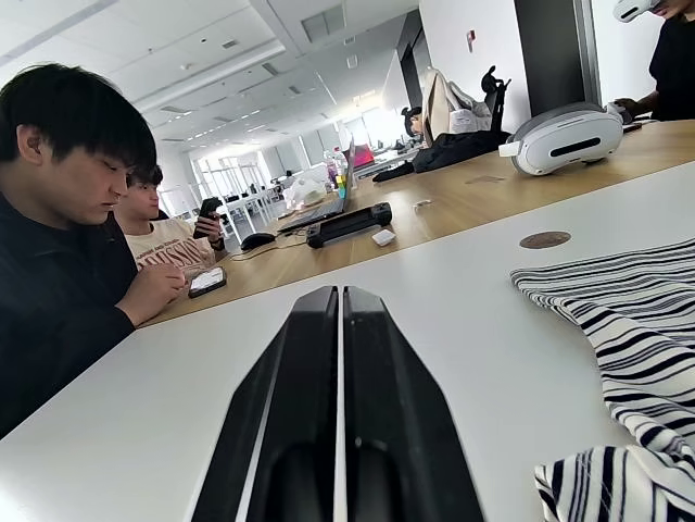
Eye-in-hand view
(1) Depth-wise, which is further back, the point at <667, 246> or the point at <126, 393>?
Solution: Probably the point at <126, 393>.
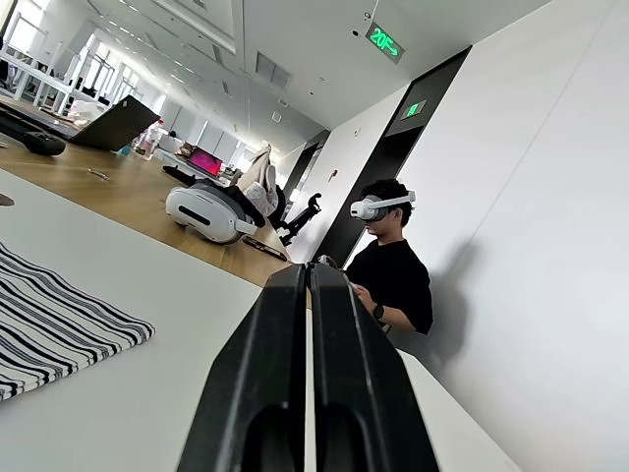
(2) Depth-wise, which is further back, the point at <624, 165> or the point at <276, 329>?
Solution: Probably the point at <624, 165>.
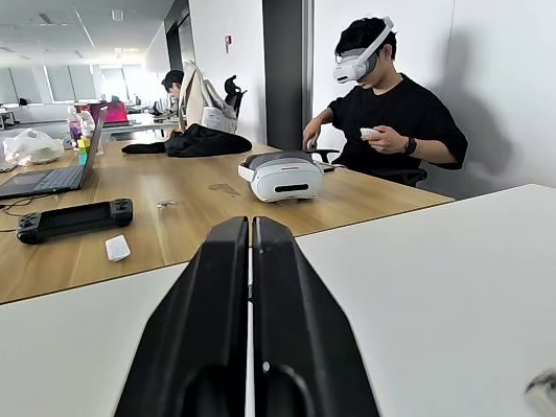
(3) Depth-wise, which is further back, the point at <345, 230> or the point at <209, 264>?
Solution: Probably the point at <345, 230>.
